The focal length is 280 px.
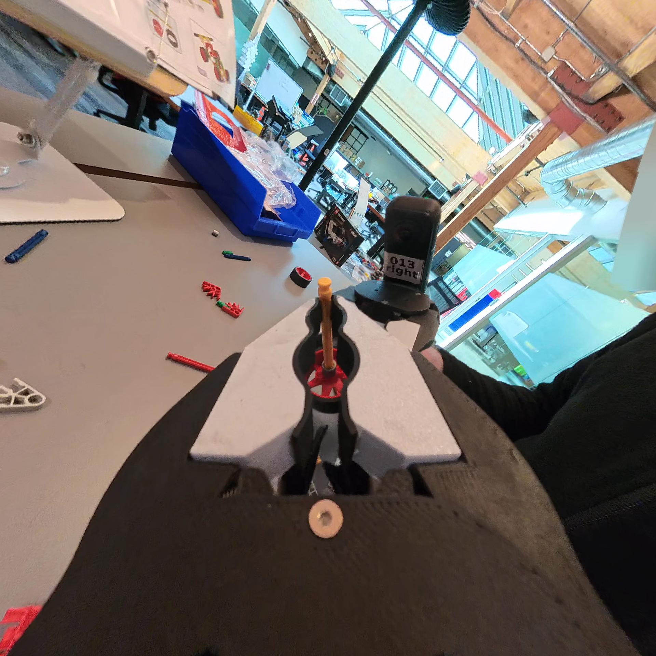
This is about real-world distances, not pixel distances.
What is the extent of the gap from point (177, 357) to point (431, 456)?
0.261 meters

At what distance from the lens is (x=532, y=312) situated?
355.5 centimetres

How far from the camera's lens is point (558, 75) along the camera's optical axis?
294.6 centimetres

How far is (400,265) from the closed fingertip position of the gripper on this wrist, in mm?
140

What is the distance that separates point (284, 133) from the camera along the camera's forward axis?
3072mm

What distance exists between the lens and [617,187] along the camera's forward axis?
10.365 feet

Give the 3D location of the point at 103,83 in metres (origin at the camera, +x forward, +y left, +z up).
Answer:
(2.237, 1.824, 1.985)

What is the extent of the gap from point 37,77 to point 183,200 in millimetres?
3523

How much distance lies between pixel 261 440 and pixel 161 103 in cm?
318.8

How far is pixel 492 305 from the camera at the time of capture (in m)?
4.055

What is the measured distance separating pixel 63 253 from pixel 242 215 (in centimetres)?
31.9

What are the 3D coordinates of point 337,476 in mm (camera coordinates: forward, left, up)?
(273, -10, -147)

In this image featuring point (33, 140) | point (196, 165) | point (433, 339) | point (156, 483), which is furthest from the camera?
point (196, 165)

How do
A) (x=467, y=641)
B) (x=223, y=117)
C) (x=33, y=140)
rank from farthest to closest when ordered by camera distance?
(x=223, y=117) → (x=33, y=140) → (x=467, y=641)

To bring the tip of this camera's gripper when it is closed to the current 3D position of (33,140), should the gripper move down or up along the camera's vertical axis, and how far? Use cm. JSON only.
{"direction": "up", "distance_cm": 19.3}

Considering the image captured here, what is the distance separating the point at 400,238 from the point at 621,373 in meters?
0.247

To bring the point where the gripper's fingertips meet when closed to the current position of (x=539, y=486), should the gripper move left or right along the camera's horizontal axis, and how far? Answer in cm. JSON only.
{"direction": "right", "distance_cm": 4.5}

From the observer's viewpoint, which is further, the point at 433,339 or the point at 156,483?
the point at 433,339

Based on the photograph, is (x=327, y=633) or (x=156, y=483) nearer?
(x=327, y=633)

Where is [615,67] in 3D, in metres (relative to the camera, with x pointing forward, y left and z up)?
(2.316, -2.423, 2.196)

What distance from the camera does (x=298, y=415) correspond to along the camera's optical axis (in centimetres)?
7.2

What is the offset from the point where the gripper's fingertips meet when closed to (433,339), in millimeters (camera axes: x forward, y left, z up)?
(70, -85, -25)

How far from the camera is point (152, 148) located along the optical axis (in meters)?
0.557

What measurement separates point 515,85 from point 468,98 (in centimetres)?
204.5

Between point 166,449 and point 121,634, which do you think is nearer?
point 121,634

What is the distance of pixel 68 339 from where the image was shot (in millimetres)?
218

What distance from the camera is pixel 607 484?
0.686 ft
